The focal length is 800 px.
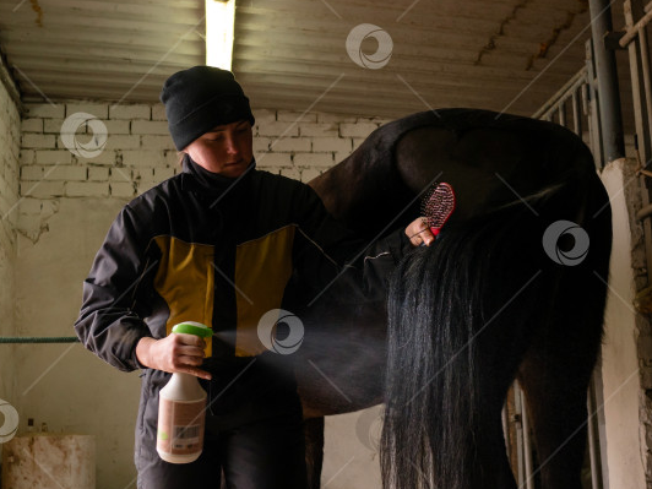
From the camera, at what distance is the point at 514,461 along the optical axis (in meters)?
3.81

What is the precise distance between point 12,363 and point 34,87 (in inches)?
68.0

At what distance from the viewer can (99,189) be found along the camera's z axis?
5.22 m

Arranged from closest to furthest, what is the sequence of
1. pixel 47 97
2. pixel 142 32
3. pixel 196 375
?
1. pixel 196 375
2. pixel 142 32
3. pixel 47 97

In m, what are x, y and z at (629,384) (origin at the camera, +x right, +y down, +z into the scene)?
(1.03, 0.47, 2.66)

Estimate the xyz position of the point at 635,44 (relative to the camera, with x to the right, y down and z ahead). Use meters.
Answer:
(1.12, -0.72, 2.85)

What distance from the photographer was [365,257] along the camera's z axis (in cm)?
156

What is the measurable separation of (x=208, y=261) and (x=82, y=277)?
3766 mm

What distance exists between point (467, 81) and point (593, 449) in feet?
9.16

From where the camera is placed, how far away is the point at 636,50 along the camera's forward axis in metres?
2.88

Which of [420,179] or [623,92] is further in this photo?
[623,92]

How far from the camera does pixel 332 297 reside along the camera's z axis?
1.66 m

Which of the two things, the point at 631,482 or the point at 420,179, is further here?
the point at 631,482

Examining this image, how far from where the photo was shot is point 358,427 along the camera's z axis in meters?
5.09

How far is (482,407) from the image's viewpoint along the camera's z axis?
140 cm

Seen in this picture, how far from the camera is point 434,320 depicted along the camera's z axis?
4.54ft

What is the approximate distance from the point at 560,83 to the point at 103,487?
379 centimetres

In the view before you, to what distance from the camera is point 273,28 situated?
4.38 meters

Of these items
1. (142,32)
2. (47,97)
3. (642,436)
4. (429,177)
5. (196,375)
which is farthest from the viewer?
(47,97)

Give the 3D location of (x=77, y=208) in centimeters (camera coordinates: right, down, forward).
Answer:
(-160, -23, 519)

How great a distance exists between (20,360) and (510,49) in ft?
11.4

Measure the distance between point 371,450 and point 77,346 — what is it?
1988 mm

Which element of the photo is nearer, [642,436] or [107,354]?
[107,354]
